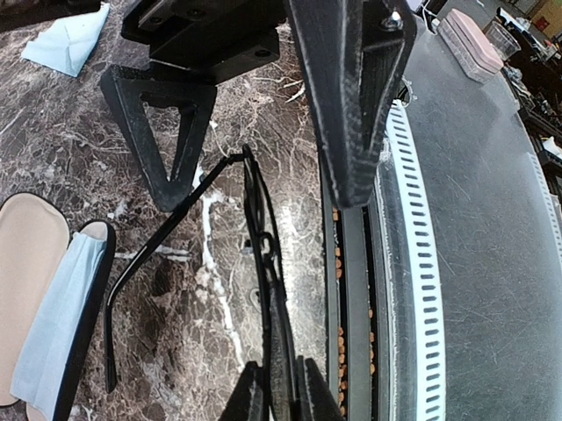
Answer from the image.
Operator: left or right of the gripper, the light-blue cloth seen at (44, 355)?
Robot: left
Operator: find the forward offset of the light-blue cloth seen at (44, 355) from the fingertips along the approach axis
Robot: about 3.3 centimeters
